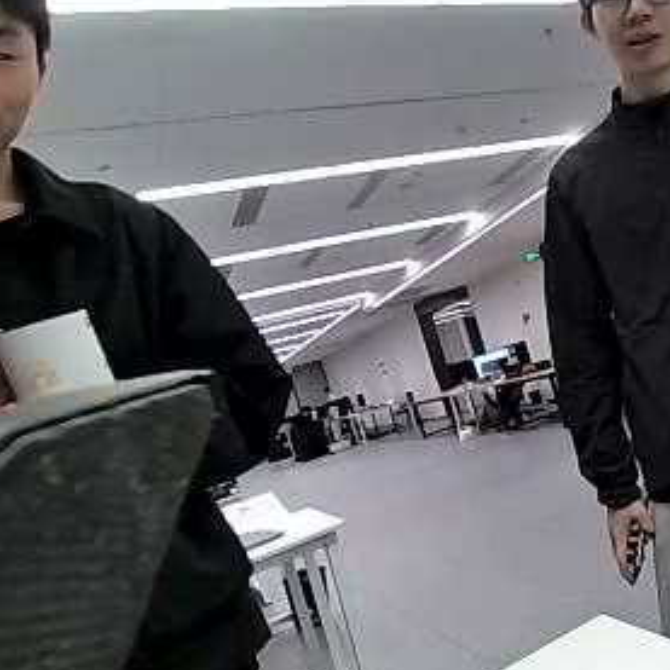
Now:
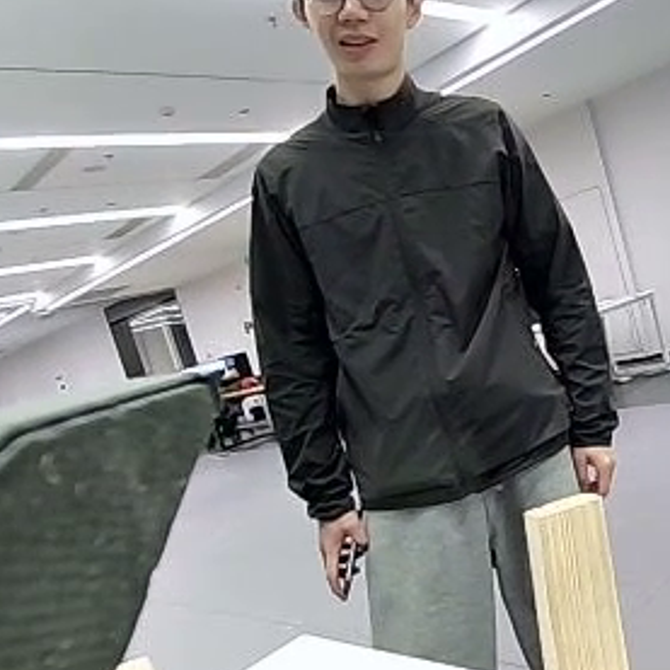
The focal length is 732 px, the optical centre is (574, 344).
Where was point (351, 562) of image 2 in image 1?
[640, 549]
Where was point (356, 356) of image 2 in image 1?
[642, 350]
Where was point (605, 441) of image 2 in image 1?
out of view
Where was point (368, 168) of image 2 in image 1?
[653, 164]
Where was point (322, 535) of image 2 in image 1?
[611, 521]
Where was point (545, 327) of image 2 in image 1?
out of view
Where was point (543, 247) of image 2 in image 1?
out of view
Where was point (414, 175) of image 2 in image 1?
out of view
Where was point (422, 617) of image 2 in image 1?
out of view
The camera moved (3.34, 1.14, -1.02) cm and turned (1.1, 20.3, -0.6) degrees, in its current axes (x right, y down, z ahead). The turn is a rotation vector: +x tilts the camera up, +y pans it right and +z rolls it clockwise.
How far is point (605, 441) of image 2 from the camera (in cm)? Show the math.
In image 1: out of view, so can't triangulate
Depth ≈ 113.9 cm
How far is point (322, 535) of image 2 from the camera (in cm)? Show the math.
In image 1: (611, 521)
Lens distortion: small
Corrected for the turn = (611, 521) rotated by (-1.1, -20.3, 0.6) degrees = (342, 544)
Disparity in x = 342 - 322 = 20 px
Pixels from centre = 342 - 574 = -232 px
Depth = (focal length × move right - pixels from centre × move ahead) / disparity = (732 × 3.34 - (-232) × (-1.02)) / 20 = (2444.88 - 236.64) / 20 = 2208.24 / 20 = 110.4 cm
